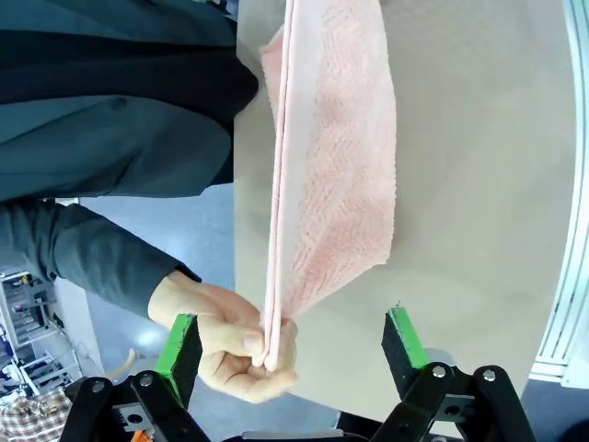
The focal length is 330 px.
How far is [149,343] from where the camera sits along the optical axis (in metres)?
2.484

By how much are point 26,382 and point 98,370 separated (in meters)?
1.095

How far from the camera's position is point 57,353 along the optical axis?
12.703 feet

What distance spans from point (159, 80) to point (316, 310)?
475 mm

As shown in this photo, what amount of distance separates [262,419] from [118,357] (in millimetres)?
1777

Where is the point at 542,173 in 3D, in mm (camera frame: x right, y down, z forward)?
(359, -76, 383)

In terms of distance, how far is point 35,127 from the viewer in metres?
0.324

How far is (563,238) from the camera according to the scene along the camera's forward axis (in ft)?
1.242

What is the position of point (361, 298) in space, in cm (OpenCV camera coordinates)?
(11.7, 12.5, 55.7)

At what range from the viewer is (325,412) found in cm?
175.9

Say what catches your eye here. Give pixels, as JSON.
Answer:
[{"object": "towel", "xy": [340, 157]}]

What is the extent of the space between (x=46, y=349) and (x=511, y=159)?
19.831 feet

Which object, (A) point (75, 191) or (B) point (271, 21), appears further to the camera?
(B) point (271, 21)

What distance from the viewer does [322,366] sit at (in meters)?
0.622

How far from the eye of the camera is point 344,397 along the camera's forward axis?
1.996 ft

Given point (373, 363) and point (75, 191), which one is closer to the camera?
point (75, 191)

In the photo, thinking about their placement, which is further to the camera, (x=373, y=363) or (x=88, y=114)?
(x=373, y=363)

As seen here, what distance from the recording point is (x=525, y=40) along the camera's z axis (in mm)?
352
